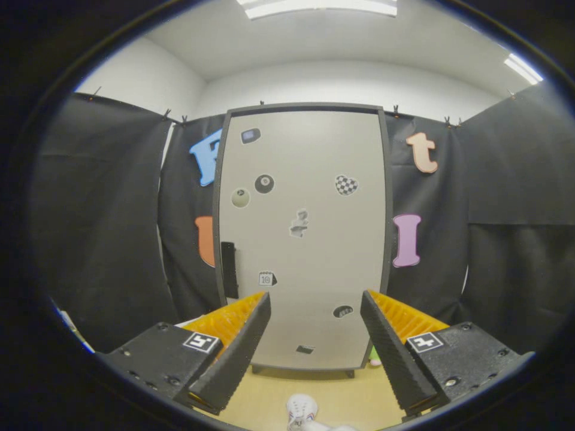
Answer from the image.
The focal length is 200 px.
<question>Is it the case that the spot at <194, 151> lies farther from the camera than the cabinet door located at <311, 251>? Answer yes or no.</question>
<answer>yes</answer>
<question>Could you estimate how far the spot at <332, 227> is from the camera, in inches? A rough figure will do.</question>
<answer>15 in</answer>
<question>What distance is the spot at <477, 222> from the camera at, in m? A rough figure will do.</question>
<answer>0.71 m</answer>
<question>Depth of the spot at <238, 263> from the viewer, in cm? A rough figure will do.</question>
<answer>42 cm</answer>
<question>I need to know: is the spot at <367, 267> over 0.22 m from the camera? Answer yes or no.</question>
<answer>yes</answer>
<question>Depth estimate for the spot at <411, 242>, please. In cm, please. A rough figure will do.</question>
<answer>88 cm</answer>
